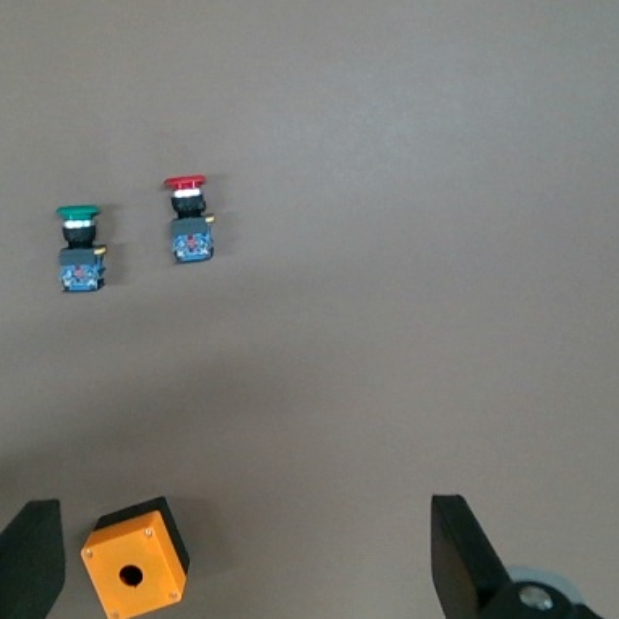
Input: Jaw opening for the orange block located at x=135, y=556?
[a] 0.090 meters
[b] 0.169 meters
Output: [a] 0.090 meters
